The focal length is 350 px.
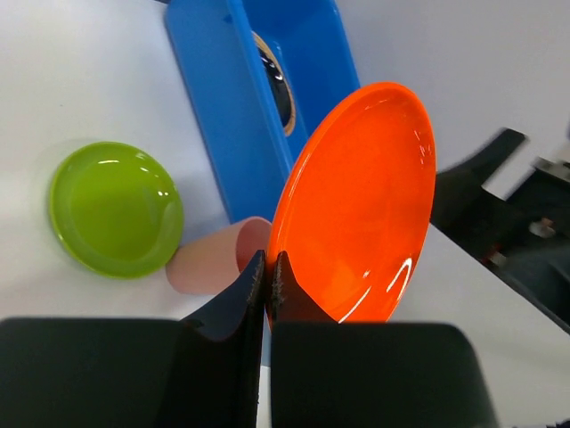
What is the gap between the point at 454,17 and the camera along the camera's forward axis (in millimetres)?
619

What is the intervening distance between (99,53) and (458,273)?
0.74 meters

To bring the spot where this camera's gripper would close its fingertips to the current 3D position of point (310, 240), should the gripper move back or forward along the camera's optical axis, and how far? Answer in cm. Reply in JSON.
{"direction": "forward", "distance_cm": 2.8}

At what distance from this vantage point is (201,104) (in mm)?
489

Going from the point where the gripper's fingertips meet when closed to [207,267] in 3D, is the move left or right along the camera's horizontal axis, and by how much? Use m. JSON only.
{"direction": "left", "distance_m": 0.075}

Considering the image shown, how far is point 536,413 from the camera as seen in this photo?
739 millimetres

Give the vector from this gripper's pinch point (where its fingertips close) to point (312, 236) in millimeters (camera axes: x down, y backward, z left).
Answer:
(-7, -28, -20)

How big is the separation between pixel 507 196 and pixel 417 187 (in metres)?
0.12

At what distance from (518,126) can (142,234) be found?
2.121 feet

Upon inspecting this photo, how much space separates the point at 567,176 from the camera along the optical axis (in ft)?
0.85

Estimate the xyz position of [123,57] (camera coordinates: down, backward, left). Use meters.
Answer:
(-0.199, -0.431, 0.201)

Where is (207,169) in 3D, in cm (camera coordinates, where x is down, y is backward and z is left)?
(-6.9, -51.2, 11.4)

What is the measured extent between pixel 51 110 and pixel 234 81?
0.666ft

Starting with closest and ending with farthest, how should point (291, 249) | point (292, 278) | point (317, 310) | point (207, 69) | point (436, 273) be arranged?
point (317, 310)
point (292, 278)
point (291, 249)
point (207, 69)
point (436, 273)

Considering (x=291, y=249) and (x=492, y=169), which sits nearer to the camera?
(x=291, y=249)

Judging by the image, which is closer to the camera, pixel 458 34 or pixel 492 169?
pixel 492 169

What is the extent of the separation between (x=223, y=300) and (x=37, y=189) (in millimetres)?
320

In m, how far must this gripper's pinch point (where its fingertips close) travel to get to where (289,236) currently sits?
0.02

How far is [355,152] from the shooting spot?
0.598 ft

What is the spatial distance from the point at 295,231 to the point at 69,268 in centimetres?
27.3

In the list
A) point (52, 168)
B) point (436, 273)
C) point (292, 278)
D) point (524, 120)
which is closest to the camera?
point (292, 278)

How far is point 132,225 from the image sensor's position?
39.0 centimetres

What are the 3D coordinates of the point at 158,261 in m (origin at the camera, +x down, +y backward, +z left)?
(0.051, -0.400, 0.145)

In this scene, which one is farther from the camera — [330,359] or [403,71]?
[403,71]

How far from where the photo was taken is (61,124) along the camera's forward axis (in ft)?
1.16

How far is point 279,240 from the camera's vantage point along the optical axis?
13.3cm

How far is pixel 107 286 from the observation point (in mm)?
358
